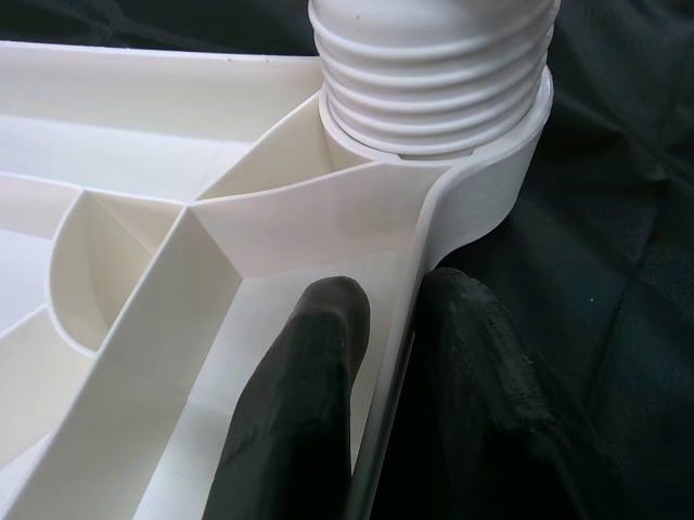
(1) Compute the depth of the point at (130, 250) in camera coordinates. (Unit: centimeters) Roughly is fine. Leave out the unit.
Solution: 14
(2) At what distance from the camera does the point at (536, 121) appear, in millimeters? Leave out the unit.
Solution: 102
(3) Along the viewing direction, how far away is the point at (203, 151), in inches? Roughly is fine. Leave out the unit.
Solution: 8
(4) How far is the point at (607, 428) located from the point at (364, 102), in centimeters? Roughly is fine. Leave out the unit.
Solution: 9
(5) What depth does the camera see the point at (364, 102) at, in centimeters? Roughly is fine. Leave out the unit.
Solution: 10
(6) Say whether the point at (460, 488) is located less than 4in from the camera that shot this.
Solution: yes
